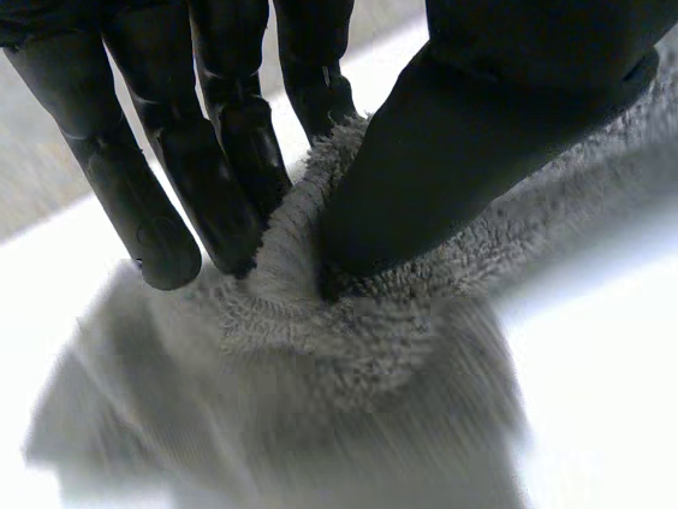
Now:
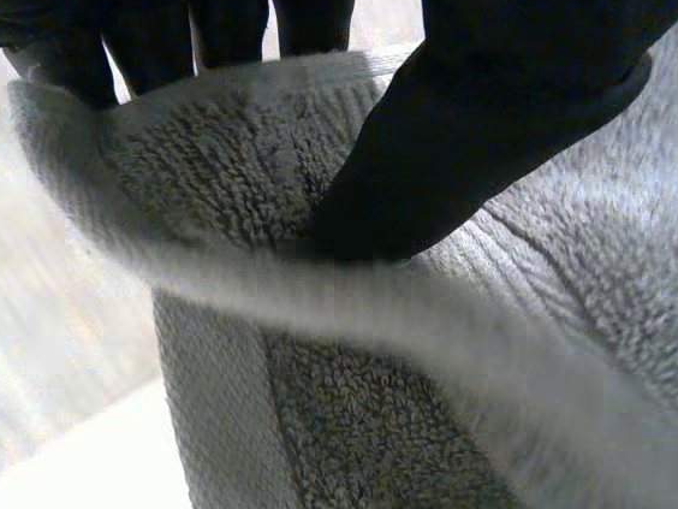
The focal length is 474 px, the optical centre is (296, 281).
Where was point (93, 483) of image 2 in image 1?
out of view
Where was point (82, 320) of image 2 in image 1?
out of view
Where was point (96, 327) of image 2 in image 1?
out of view
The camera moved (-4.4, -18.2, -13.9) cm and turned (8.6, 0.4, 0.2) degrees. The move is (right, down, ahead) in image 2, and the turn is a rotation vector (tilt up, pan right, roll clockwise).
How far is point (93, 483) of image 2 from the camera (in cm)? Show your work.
Match in image 1: out of view, so can't triangulate
Depth by eye ≈ 56.5 cm
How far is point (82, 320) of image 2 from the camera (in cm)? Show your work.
Match in image 1: out of view, so can't triangulate
Depth by eye ≈ 61.4 cm
